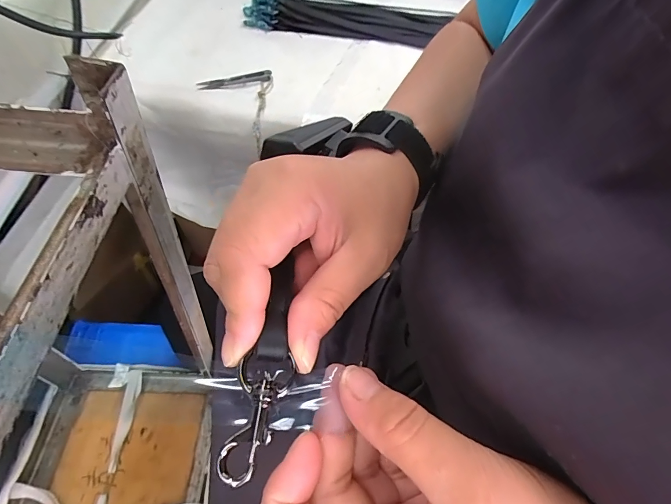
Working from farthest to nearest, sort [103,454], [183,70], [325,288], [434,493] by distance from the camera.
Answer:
1. [183,70]
2. [103,454]
3. [325,288]
4. [434,493]

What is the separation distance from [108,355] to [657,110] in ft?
2.306

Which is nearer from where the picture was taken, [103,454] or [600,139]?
[600,139]

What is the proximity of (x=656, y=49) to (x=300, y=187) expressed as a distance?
0.122 metres

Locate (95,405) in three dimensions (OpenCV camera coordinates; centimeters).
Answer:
(-35.3, 22.6, 56.0)

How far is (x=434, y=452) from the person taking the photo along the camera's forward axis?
12.2 cm

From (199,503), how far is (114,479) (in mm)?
129

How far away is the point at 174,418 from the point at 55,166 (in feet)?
1.509

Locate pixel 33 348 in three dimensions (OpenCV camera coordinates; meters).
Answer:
(-0.109, 0.035, 0.137)

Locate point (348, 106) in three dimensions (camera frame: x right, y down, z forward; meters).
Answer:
(0.021, -0.237, 0.619)

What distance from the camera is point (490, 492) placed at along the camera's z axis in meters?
0.113

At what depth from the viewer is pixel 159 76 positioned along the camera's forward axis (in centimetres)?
56.9

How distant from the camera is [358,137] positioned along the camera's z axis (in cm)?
21.1

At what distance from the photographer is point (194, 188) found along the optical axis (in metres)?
0.671

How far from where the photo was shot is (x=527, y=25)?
0.561 ft

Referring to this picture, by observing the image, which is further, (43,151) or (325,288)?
(43,151)

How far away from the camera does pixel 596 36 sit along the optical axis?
0.140 metres

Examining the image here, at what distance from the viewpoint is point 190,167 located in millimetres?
629

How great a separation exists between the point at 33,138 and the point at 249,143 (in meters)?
0.353

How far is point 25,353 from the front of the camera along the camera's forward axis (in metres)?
0.133

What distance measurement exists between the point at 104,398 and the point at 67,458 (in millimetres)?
82

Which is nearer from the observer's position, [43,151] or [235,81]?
[43,151]

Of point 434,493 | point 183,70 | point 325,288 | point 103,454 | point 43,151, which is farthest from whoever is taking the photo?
point 183,70
